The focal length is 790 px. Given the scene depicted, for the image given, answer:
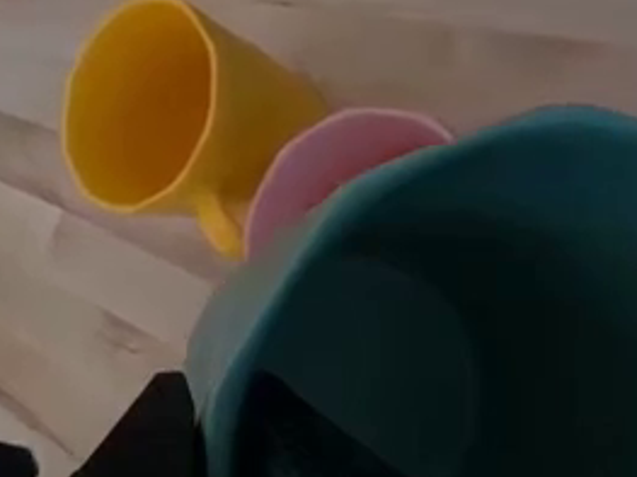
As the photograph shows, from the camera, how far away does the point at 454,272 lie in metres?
0.155

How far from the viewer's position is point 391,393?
161mm

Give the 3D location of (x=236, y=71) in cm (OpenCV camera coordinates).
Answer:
(-3.4, -6.6, 31.3)

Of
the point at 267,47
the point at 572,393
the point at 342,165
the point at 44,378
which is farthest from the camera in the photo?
the point at 44,378

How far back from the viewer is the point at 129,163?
0.352 meters

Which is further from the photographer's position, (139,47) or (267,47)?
(267,47)

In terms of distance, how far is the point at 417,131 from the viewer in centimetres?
25.8

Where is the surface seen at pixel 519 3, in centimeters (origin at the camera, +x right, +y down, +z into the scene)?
(7.9, -9.5, 34.8)

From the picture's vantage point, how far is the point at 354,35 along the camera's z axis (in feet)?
1.270

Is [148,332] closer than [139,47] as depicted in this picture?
No

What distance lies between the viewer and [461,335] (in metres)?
0.164

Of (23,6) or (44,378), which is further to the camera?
(23,6)

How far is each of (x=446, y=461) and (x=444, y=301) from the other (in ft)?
0.106

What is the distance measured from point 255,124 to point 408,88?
83mm

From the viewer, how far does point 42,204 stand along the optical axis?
0.496 m

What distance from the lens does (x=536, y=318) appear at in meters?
0.152

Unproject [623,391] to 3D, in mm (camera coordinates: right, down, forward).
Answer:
(50, 26, 144)

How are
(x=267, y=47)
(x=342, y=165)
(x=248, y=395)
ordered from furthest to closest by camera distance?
(x=267, y=47) > (x=342, y=165) > (x=248, y=395)

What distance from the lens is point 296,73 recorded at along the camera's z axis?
15.83 inches

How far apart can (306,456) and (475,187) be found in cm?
6.5

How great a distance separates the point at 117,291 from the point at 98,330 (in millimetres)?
28

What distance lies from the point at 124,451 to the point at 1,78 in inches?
20.55
